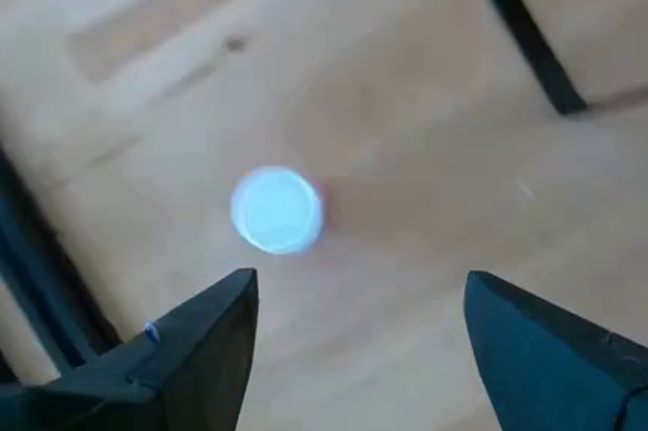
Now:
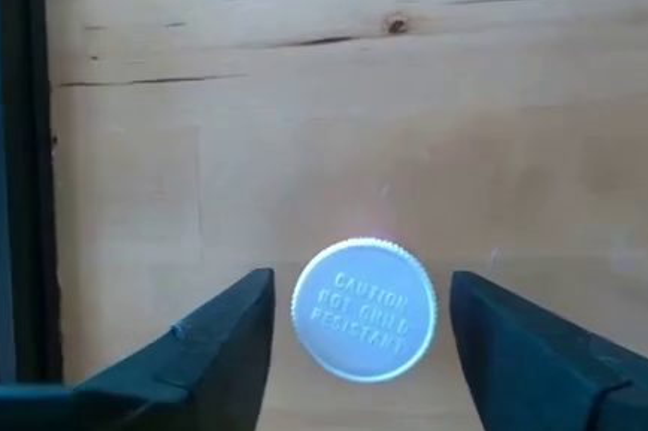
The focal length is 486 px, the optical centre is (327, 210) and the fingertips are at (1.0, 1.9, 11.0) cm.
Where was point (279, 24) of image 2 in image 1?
[163, 79]
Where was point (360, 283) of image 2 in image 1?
[271, 202]
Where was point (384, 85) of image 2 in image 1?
[248, 85]
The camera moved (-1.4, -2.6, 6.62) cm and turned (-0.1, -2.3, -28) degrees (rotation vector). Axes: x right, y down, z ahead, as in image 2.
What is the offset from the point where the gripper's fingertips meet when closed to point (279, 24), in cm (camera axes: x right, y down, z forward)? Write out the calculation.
Match in image 1: (163, 79)
Lens distortion: small, but the parallax is too slight for a reliable depth
Depth ≈ 15.8 cm
Right of the camera = (x - centre x) · depth / focal length = (279 - 327) · 15.8 / 486 = -1.6 cm
Down from the camera = (y - centre y) · depth / focal length = (24 - 210) · 15.8 / 486 = -6.0 cm
Offset = (right, down, depth) - fingertips = (-1.6, -6.0, 15.8) - (1.0, 1.9, 11.0) = (-2.6, -7.9, 4.8) cm
Is that point where the fingertips would close? no
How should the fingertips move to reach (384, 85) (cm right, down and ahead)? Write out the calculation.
Match in image 1: (248, 85)
Lens distortion: small
Corrected for the turn = (248, 85) rotated by (0.1, 2.3, 28) degrees = (335, 67)
Shift in x = 335 - 384 = -49 px
Pixels from centre = 335 - 327 = 8 px
Depth = (focal length · move right - pixels from centre · move ahead) / shift = (486 · (-1.4) - 8 · 6.62) / (-49) = (-680.4 - 52.96) / (-49) = -733.36 / (-49) = 15.0 cm
Right of the camera = (x - centre x) · depth / focal length = (384 - 327) · 15.0 / 486 = 1.8 cm
Down from the camera = (y - centre y) · depth / focal length = (85 - 210) · 15.0 / 486 = -3.9 cm
Offset = (right, down, depth) - fingertips = (1.8, -3.9, 15.0) - (1.0, 1.9, 11.0) = (0.8, -5.8, 4.0) cm
Is that point where the fingertips would close? no
